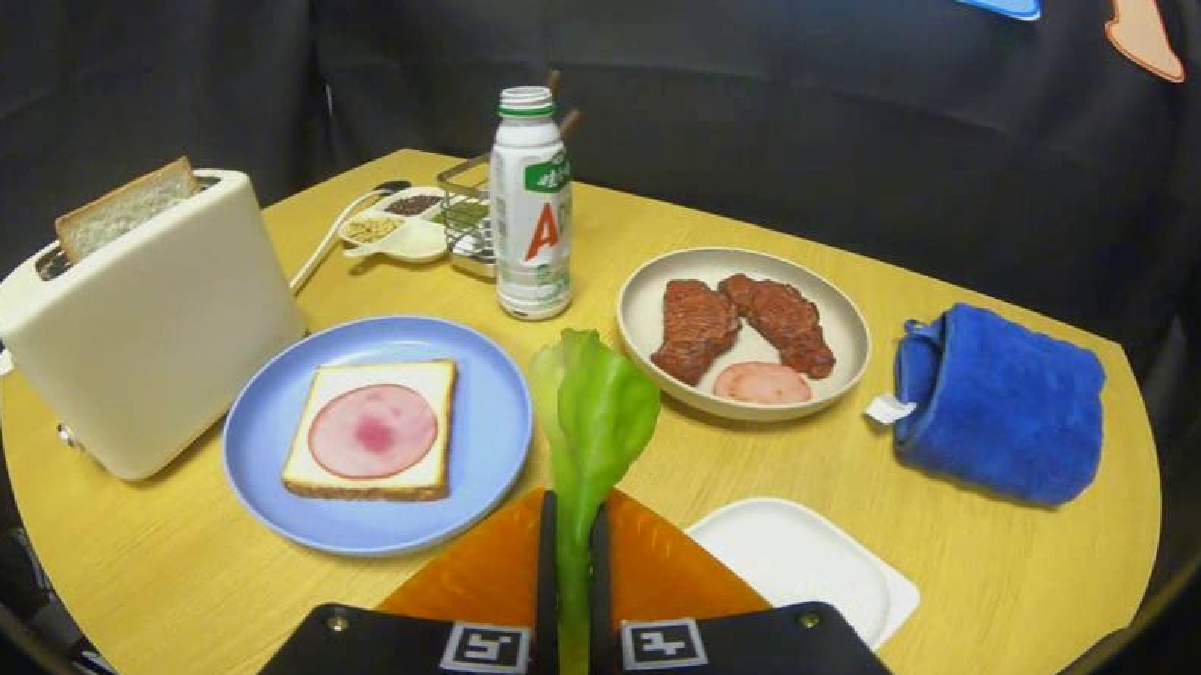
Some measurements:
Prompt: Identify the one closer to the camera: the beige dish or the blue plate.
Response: blue plate

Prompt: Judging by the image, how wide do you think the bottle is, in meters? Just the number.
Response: 0.061

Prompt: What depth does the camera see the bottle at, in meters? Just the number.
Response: 0.352

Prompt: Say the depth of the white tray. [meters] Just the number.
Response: 0.194

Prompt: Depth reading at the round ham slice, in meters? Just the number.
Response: 0.267

